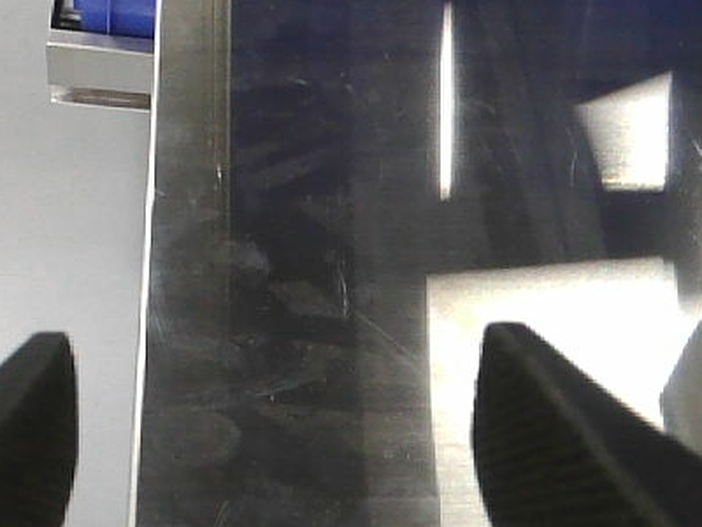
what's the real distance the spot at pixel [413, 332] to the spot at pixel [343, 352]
roughly 1.0 inches
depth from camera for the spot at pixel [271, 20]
roughly 13.7 inches
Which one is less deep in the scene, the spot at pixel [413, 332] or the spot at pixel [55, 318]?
the spot at pixel [413, 332]
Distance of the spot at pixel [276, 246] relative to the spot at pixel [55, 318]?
roughly 33.8 inches
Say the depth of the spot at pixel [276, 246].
roughly 11.8 inches
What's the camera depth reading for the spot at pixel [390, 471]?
roughly 10.6 inches
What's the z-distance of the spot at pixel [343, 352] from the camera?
roughly 11.2 inches
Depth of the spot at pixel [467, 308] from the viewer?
roughly 11.9 inches
